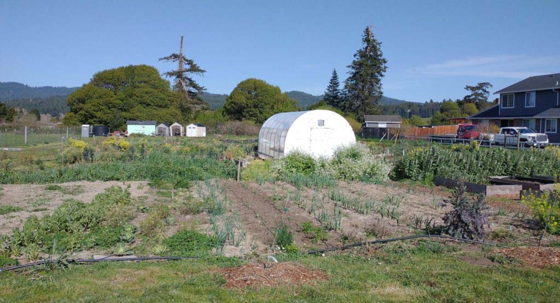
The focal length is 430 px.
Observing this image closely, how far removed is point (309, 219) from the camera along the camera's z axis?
9273mm

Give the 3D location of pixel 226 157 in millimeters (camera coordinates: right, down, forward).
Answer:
(-2780, 328, 22188)

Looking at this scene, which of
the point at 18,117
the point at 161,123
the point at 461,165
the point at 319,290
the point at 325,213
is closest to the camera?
the point at 319,290

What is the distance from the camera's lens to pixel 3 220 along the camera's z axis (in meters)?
8.69

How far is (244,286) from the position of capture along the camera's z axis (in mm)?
5277

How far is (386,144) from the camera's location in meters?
32.4

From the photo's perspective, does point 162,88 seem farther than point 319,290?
Yes

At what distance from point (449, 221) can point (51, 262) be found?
6400mm

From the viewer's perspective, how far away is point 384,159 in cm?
1922

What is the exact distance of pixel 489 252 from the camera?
6.72 meters

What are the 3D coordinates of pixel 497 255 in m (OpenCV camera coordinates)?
(3.34, 1.59, 6.54)

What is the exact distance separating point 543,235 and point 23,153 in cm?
2576

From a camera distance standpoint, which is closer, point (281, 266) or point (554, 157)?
point (281, 266)

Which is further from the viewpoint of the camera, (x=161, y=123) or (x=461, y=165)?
(x=161, y=123)

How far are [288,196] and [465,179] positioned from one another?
7.63 metres

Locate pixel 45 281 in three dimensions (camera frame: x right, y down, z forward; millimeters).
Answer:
(-2921, 1626, 5305)

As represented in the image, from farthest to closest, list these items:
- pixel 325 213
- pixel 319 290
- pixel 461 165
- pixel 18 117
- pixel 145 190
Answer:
pixel 18 117
pixel 461 165
pixel 145 190
pixel 325 213
pixel 319 290

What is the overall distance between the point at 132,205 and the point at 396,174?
11.4 meters

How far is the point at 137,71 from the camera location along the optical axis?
63688 millimetres

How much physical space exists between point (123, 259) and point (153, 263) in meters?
0.45

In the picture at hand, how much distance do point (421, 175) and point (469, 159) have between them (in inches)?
75.9

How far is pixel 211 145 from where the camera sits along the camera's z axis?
85.9 feet

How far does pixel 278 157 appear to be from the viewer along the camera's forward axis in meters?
20.5
